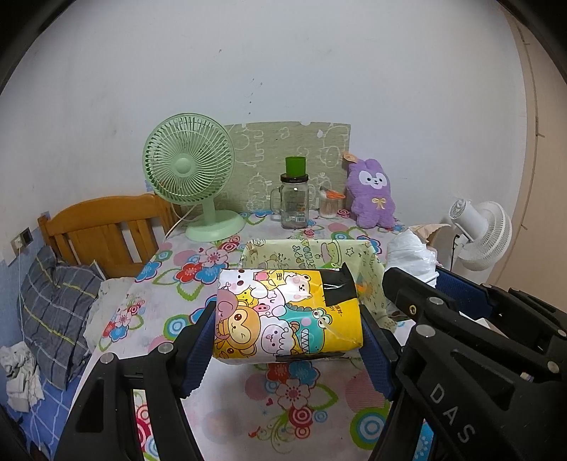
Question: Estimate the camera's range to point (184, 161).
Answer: Approximately 380 mm.

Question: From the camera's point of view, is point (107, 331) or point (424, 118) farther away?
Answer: Point (424, 118).

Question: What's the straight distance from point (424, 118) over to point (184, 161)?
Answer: Approximately 743 mm.

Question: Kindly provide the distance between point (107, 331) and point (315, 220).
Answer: Approximately 584 mm.

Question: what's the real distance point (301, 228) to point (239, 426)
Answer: Approximately 478 mm.

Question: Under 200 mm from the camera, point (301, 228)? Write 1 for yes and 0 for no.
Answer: 0

